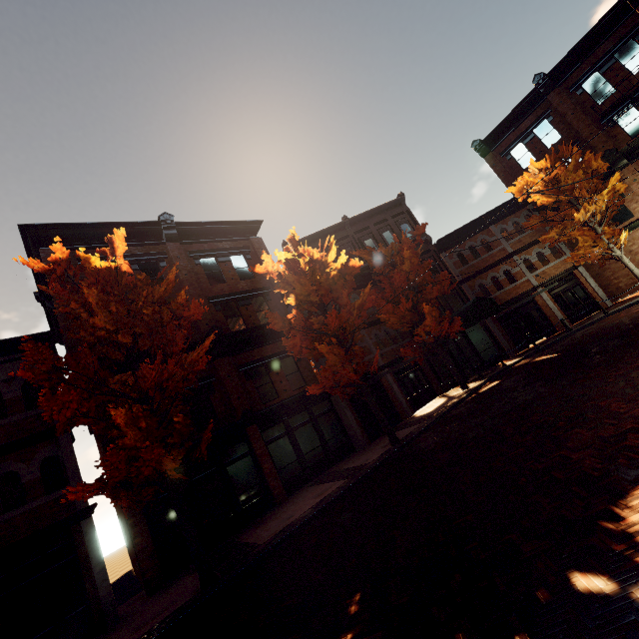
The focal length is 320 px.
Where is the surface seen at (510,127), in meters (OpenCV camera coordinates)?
(14.29, -14.36, 23.88)

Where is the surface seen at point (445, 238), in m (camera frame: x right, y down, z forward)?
(9.54, -6.14, 24.12)

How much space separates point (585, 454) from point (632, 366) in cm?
488

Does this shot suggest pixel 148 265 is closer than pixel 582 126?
Yes

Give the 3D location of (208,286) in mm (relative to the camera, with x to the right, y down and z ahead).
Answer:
(-6000, -1803, 17219)

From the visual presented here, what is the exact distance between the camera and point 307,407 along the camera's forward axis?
646 inches

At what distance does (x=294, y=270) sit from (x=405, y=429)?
938 centimetres

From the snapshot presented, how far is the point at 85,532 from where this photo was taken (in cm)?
990

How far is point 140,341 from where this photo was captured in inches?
377

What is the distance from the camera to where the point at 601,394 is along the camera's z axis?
25.5ft

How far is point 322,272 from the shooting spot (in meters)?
14.4

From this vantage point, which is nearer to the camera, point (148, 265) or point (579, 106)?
point (148, 265)

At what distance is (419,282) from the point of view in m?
19.8

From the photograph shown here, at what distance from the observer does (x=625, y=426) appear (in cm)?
579

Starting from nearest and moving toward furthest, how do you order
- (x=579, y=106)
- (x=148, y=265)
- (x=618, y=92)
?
1. (x=148, y=265)
2. (x=618, y=92)
3. (x=579, y=106)

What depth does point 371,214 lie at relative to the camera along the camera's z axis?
24531 millimetres

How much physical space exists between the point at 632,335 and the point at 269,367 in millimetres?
14984

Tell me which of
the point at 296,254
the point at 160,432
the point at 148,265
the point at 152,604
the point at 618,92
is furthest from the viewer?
the point at 618,92

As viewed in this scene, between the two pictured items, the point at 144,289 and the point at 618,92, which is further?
the point at 618,92

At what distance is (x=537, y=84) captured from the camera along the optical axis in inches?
850

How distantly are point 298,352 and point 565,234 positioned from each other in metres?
18.9

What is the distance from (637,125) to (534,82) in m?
6.74

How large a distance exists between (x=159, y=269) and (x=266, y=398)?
856 centimetres
